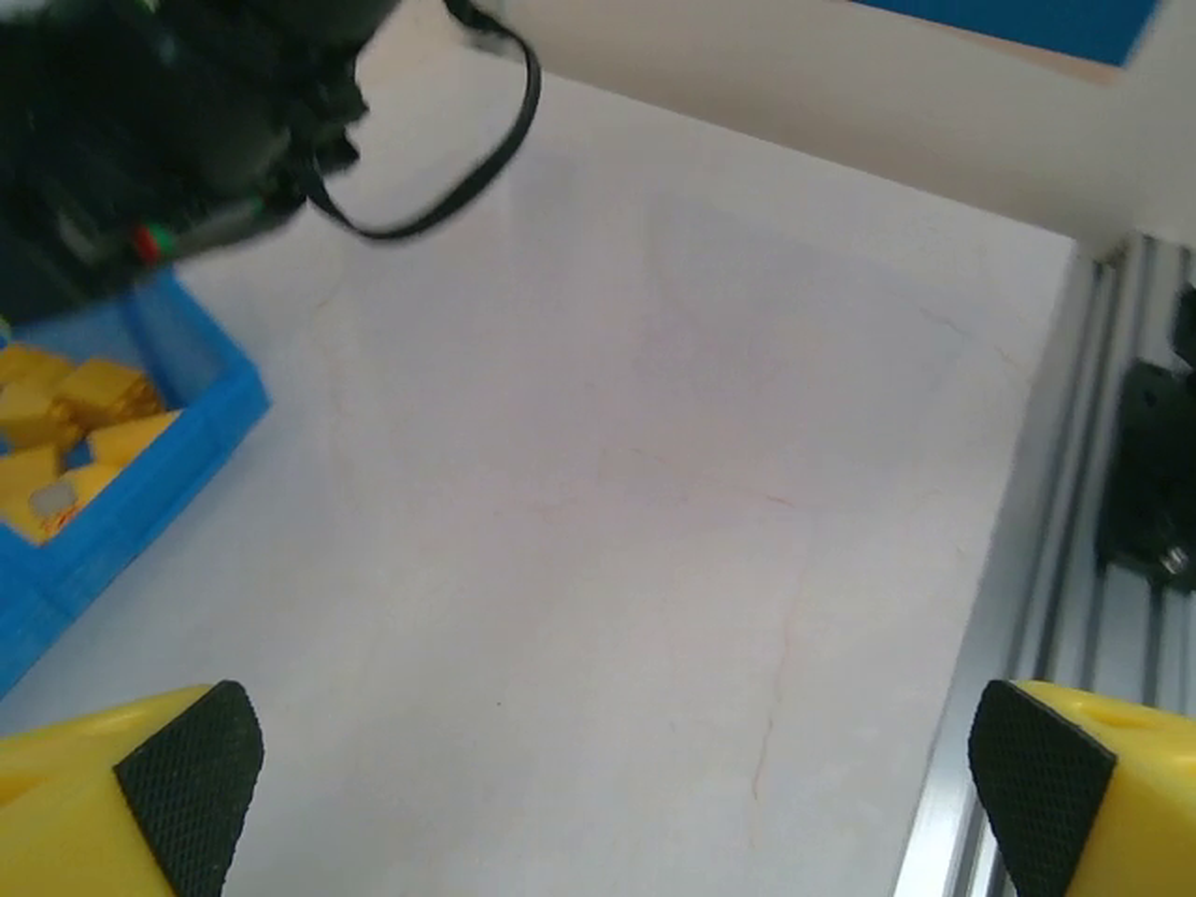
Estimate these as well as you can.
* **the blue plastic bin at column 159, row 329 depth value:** 0.40 meters
